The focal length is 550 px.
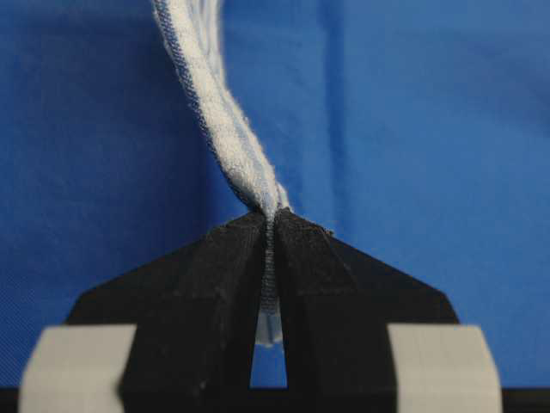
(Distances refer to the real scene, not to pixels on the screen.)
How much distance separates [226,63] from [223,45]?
0.52 inches

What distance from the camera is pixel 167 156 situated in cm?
30.4

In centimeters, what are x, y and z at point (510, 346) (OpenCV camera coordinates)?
(13.3, 7.8, 29.5)

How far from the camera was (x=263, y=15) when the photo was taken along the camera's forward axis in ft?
1.13

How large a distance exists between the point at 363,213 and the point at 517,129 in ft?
0.40

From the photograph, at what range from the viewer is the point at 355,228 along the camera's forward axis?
12.06 inches

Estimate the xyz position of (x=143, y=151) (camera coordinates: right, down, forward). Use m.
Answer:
(-0.067, -0.029, 0.303)

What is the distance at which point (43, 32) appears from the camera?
323 millimetres

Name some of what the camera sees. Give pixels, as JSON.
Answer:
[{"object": "cloth", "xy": [225, 130]}]

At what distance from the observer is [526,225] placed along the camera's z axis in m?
0.32

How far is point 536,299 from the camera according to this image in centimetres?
30.9

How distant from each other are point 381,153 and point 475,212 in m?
0.07

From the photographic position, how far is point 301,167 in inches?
12.31

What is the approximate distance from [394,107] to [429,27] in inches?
2.84

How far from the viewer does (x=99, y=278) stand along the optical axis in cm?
27.6
